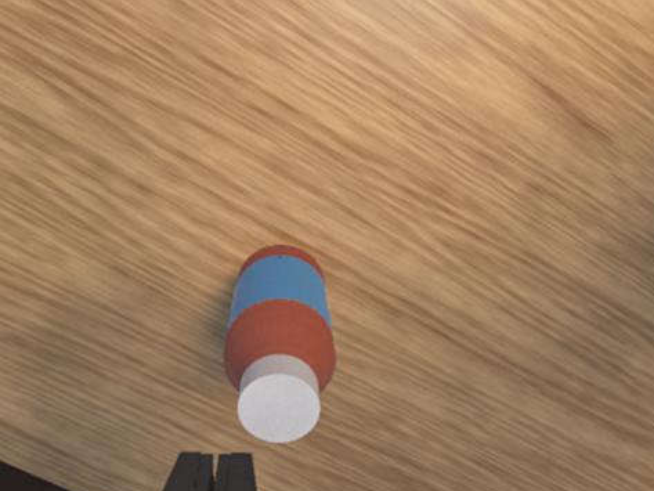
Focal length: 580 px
(1) Could you check if the surface at (192, 379) is closer to the camera than 20 centimeters?
Solution: No.
(2) hey which is further back, the bottle located at (279, 343) or the surface at (36, 123)
Answer in a sentence.
Solution: Checking the bottle located at (279, 343) against the surface at (36, 123), the farther from the camera turns out to be the surface at (36, 123).
(3) is the camera less than 22 centimeters away from the surface at (560, 476)
Solution: No.
